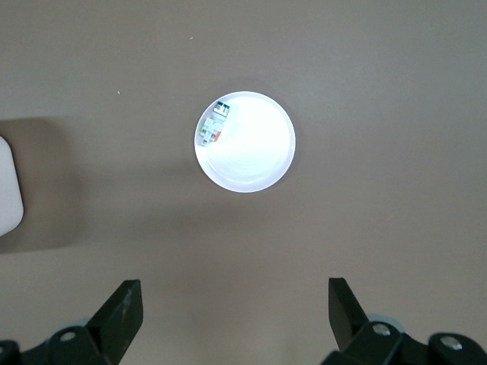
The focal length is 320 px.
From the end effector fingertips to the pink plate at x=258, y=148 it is 44.0 centimetres.
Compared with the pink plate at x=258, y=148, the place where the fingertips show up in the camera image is lower.
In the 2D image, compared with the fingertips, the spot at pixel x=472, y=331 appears lower.
